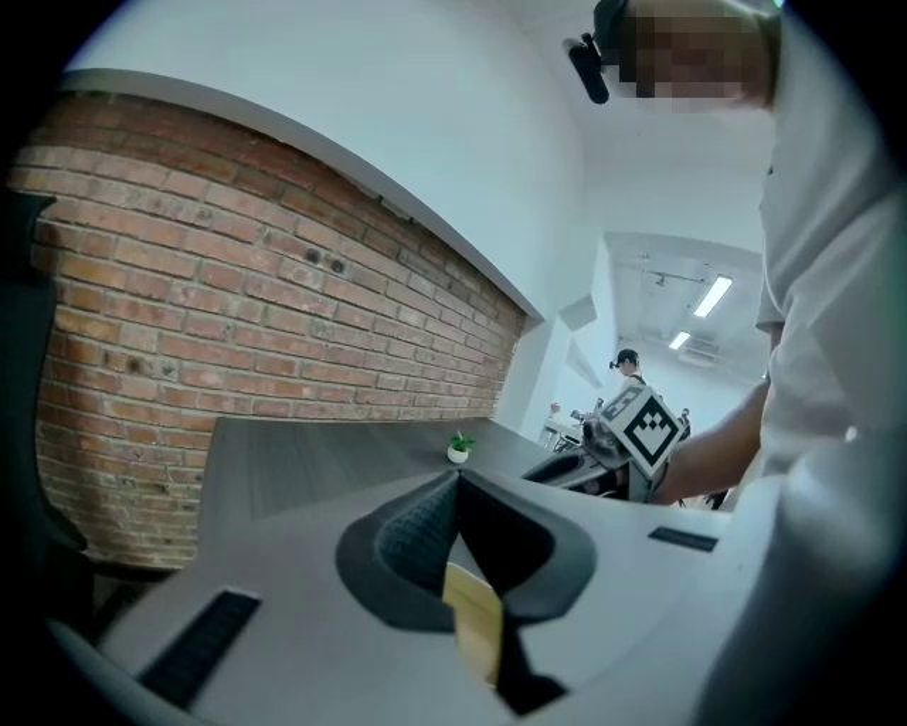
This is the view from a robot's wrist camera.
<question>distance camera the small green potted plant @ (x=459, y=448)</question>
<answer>roughly 61.1 cm</answer>
